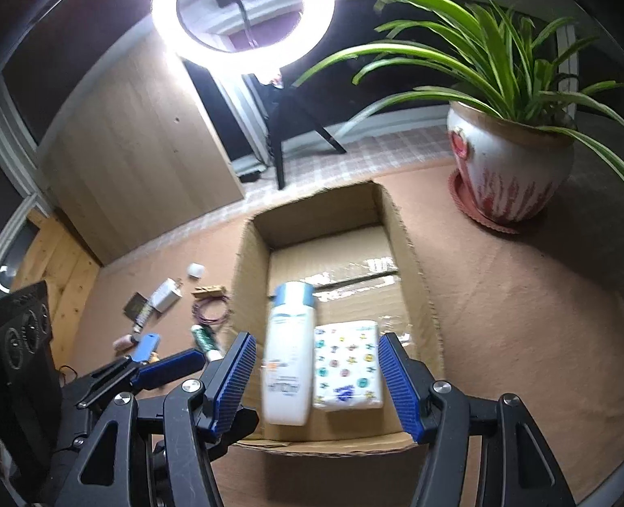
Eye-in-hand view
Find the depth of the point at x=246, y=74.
Around 39.1 centimeters.
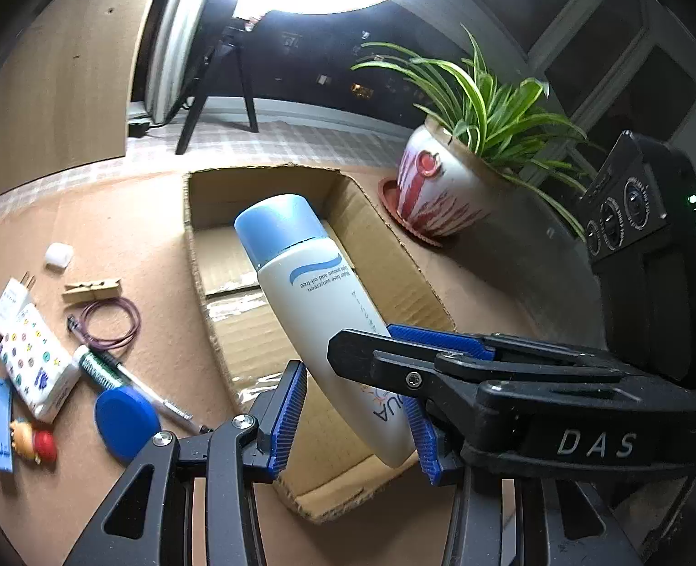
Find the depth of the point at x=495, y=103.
Around 22.9 centimeters.
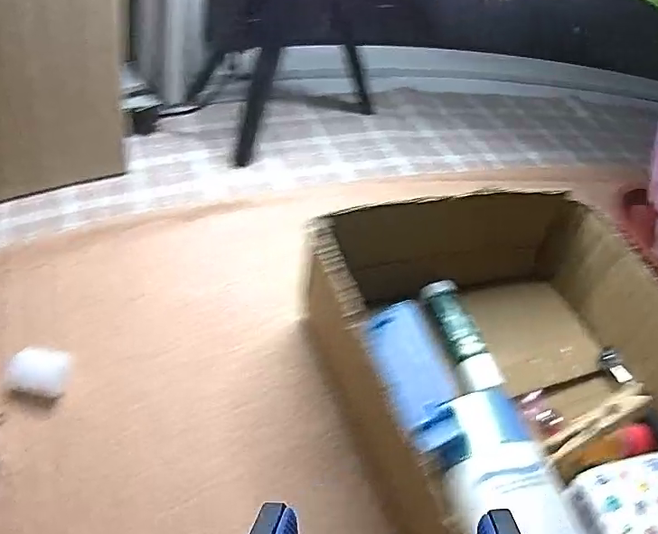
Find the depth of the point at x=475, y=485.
Around 19.8 centimeters.
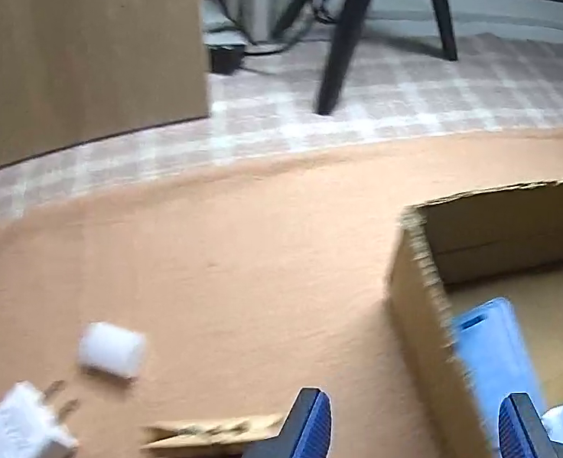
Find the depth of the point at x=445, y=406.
Around 16.5 centimeters.
